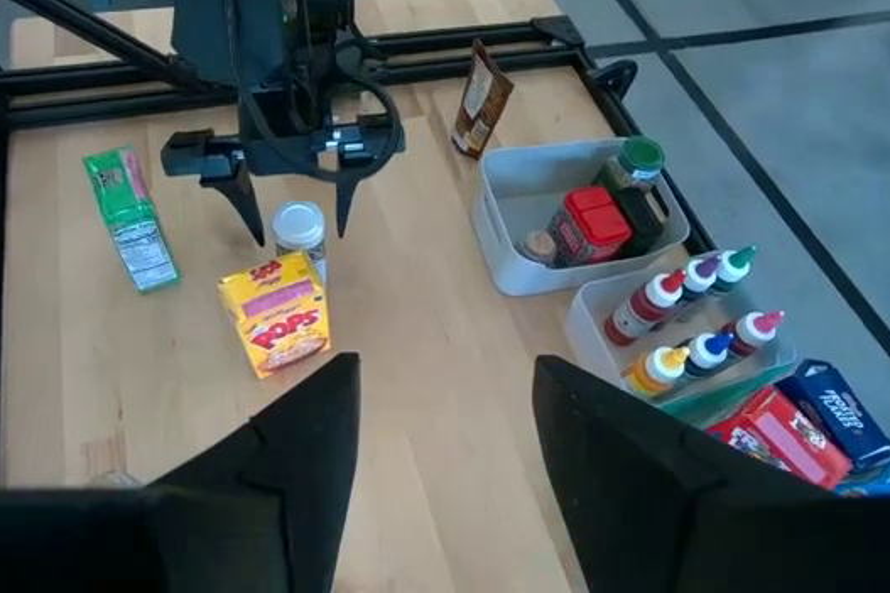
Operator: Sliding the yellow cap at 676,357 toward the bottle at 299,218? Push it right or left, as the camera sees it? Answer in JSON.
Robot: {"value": "left"}
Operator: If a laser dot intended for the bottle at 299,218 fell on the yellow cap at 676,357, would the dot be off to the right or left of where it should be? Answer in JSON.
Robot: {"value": "right"}
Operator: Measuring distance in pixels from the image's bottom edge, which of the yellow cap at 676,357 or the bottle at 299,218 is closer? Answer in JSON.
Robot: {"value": "the yellow cap"}
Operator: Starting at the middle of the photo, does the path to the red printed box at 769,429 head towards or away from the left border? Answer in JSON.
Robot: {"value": "away from"}
